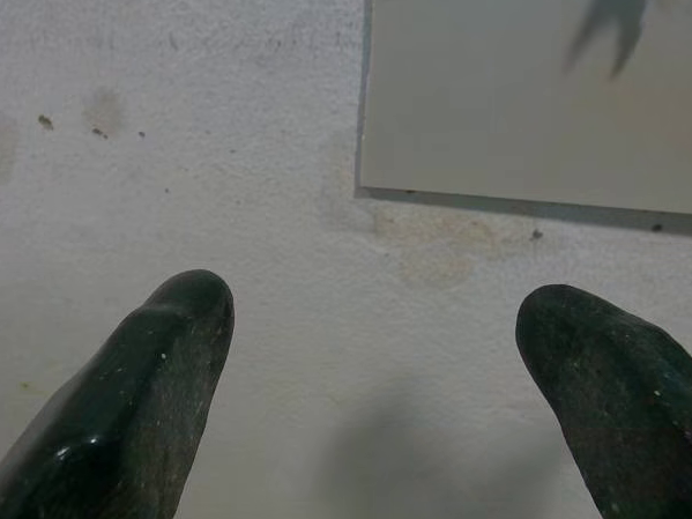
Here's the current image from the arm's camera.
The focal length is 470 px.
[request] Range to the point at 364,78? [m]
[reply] 0.213 meters
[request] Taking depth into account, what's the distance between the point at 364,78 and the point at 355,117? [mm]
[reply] 18 millimeters
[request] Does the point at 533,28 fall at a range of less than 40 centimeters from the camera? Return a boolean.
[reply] true
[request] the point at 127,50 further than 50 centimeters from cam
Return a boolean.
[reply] false
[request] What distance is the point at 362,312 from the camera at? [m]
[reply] 0.267 meters
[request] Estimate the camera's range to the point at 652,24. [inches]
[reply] 7.1 inches
